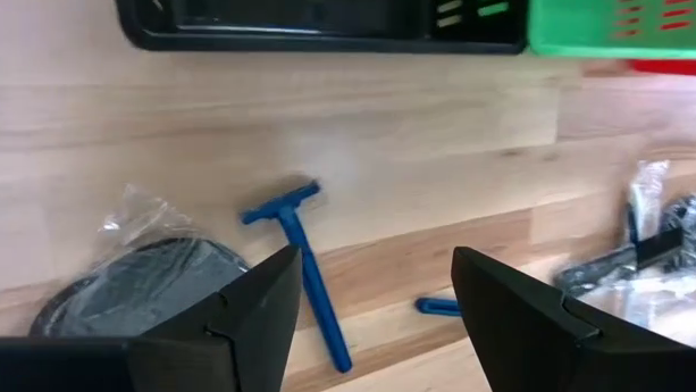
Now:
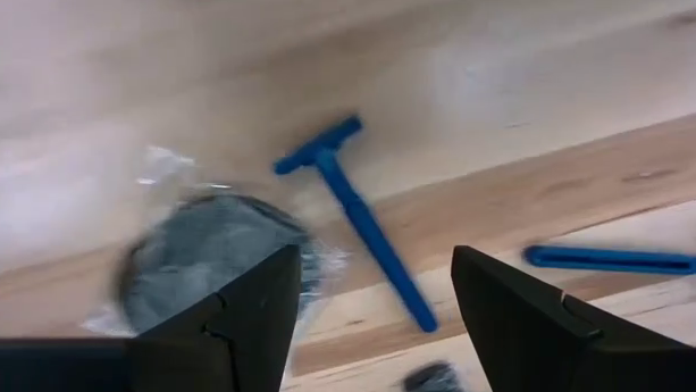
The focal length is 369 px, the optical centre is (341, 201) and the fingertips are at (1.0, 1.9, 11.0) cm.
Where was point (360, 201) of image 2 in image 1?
[310, 252]
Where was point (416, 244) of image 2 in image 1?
[342, 294]
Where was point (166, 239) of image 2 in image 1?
[117, 278]
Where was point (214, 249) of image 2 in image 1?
[171, 288]
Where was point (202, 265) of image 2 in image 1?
[154, 305]
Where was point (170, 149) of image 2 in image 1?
[146, 189]
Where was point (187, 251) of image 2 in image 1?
[141, 290]
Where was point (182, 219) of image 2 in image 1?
[140, 258]
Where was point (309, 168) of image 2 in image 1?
[271, 221]
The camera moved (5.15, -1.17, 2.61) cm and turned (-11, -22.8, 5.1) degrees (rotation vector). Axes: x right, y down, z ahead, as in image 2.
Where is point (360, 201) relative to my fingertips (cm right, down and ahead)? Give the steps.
In image 1: (310, 252)
Lens distortion: small
Corrected for the turn = (310, 252) rotated by (11, 22.8, -5.1) degrees = (462, 177)
Shift in x = 462 − 360 = 102 px
Pixels from centre = 462 − 341 = 121 px
Depth = (focal length × move right − pixels from centre × move ahead) / shift = (369 × 5.15 − 121 × 2.61) / 102 = (1900.35 − 315.81) / 102 = 1584.54 / 102 = 15.5 cm
Right of the camera = (x − centre x) × depth / focal length = (360 − 341) × 15.5 / 369 = 0.8 cm
Down from the camera = (y − centre y) × depth / focal length = (201 − 201) × 15.5 / 369 = 0.0 cm
From the fingertips = (right, down, depth) − fingertips = (0.8, 0.0, 15.5) − (1.0, 1.9, 11.0) = (-0.2, -1.9, 4.5) cm
Between the fingers? no
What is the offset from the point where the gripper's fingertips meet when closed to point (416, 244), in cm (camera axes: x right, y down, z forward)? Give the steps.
In image 1: (342, 294)
Lens distortion: small
Corrected for the turn = (342, 294) rotated by (11, 22.8, -5.1) degrees = (501, 218)
Shift in x = 501 − 416 = 85 px
Pixels from centre = 501 − 341 = 160 px
Depth = (focal length × move right − pixels from centre × move ahead) / shift = (369 × 5.15 − 160 × 2.61) / 85 = (1900.35 − 417.6) / 85 = 1482.75 / 85 = 17.4 cm
Right of the camera = (x − centre x) × depth / focal length = (416 − 341) × 17.4 / 369 = 3.5 cm
Down from the camera = (y − centre y) × depth / focal length = (244 − 201) × 17.4 / 369 = 2.0 cm
From the fingertips = (right, down, depth) − fingertips = (3.5, 2.0, 17.4) − (1.0, 1.9, 11.0) = (2.5, 0.1, 6.4) cm
Between the fingers? no
